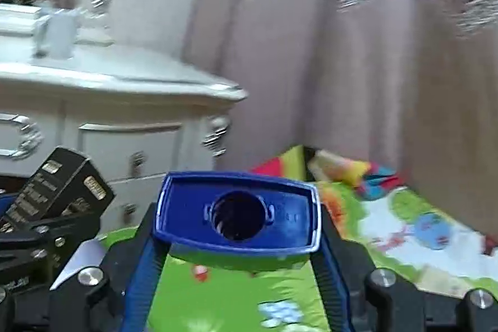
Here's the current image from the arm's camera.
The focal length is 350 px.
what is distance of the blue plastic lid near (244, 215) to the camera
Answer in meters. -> 0.104 m.
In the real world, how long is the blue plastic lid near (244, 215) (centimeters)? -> 5.0 cm.
